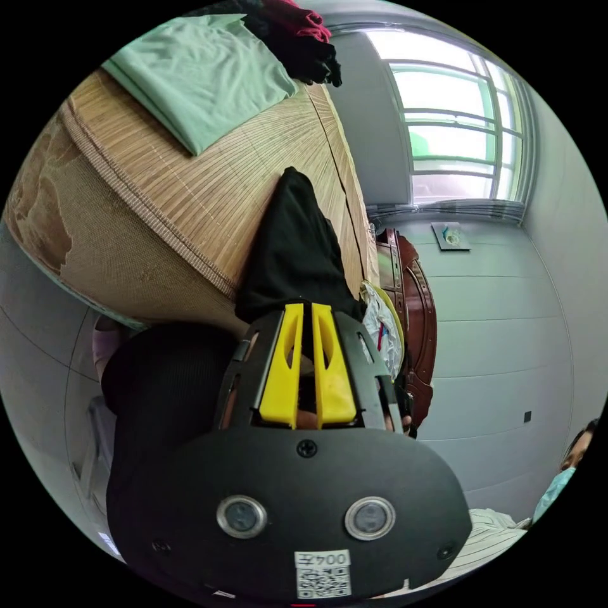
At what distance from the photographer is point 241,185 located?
19.1 centimetres

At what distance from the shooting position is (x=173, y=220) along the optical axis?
119 mm

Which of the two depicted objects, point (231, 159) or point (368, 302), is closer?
point (231, 159)

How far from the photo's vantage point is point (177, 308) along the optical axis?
0.181 meters

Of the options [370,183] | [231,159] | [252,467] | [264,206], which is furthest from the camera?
[370,183]

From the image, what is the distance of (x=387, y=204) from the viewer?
2498mm

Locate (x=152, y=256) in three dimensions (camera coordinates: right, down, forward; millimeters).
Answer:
(-136, -47, 120)

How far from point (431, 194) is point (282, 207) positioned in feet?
11.087

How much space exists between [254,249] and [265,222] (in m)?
0.041

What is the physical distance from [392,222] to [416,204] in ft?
1.764

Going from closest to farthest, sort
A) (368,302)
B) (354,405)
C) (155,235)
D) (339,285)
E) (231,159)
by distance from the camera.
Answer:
(354,405)
(155,235)
(231,159)
(339,285)
(368,302)

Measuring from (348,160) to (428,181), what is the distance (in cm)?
198.7

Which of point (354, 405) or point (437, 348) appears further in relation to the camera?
point (437, 348)

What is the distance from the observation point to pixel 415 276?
203.4 cm

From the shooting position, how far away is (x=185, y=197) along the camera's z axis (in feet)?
0.409

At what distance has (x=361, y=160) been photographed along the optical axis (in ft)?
6.359

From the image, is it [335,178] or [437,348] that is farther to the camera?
[437,348]

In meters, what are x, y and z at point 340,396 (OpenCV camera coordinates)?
(0.014, 0.035, 0.068)

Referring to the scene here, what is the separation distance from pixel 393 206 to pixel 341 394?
329.0cm

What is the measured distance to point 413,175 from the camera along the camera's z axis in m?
1.947

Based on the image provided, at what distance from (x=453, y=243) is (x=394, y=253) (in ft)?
3.554

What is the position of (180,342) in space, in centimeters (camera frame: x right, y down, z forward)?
(-15.6, 4.0, 18.8)

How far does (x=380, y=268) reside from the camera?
6.742 feet
